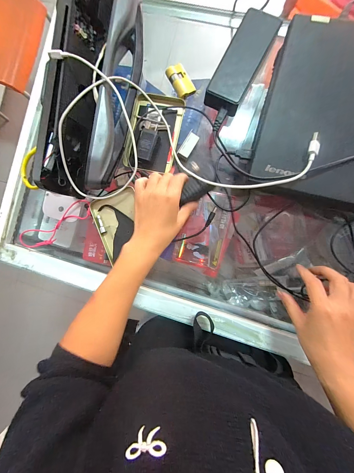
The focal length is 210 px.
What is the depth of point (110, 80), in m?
0.287
